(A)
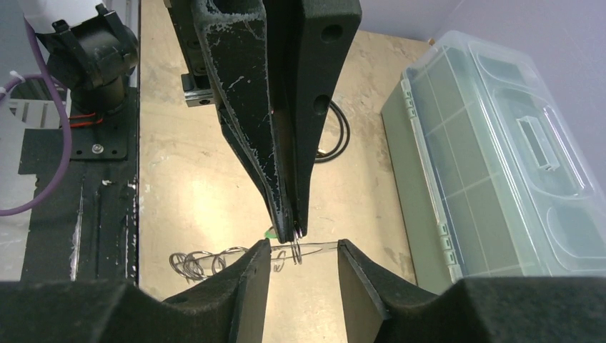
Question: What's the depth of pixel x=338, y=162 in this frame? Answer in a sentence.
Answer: The estimated depth of pixel x=338, y=162 from the camera is 0.562 m.

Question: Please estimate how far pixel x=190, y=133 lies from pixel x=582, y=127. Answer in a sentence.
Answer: From pixel x=190, y=133 to pixel x=582, y=127 it is 0.701 m.

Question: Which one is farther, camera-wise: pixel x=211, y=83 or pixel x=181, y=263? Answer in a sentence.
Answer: Of pixel x=211, y=83 and pixel x=181, y=263, the one farther from the camera is pixel x=181, y=263.

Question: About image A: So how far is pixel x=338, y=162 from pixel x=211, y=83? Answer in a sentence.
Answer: The vector from pixel x=338, y=162 to pixel x=211, y=83 has a length of 0.453 m.

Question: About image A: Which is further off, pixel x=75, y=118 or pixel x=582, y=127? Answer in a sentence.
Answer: Of the two, pixel x=75, y=118 and pixel x=582, y=127, the farther is pixel x=582, y=127.

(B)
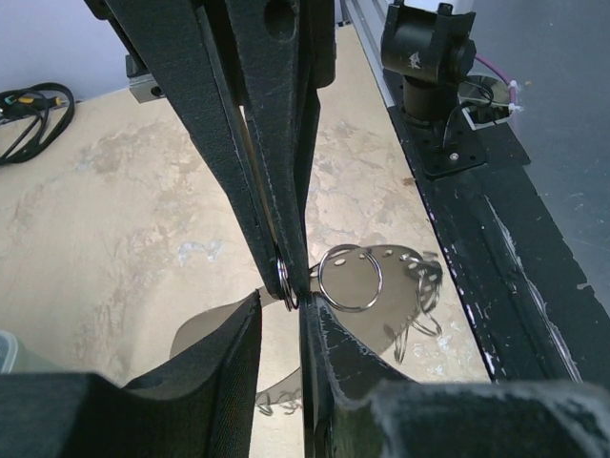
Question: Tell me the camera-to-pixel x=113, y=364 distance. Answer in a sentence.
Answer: The camera is separated from pixel x=113, y=364 by 0.433 m.

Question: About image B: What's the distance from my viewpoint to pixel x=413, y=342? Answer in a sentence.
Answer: Pixel x=413, y=342 sits 0.384 m from the camera.

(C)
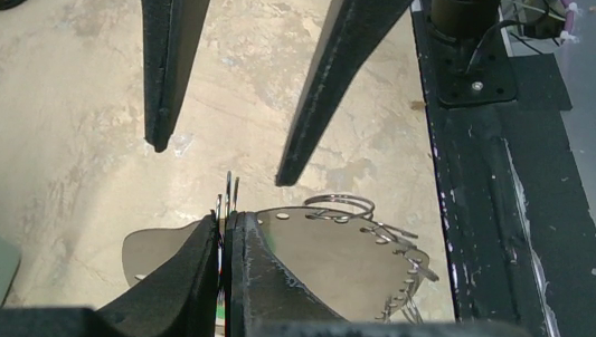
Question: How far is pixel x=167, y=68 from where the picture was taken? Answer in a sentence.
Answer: The distance from the camera to pixel x=167, y=68 is 0.109 m.

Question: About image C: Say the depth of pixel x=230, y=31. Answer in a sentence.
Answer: Pixel x=230, y=31 appears at a camera distance of 0.561 m.

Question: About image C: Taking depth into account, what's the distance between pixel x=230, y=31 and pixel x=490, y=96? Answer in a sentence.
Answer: The 3D distance between pixel x=230, y=31 and pixel x=490, y=96 comes to 0.294 m.

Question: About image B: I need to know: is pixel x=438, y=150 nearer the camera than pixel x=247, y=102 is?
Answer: No

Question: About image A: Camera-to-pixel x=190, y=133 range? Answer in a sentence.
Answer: From the lens, pixel x=190, y=133 is about 0.486 m away.

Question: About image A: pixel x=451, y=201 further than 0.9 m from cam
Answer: No

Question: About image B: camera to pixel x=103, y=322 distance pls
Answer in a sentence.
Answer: Along the camera's viewing axis, pixel x=103, y=322 is 0.463 m out.

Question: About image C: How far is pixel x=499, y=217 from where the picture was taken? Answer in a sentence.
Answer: From the lens, pixel x=499, y=217 is about 0.417 m away.

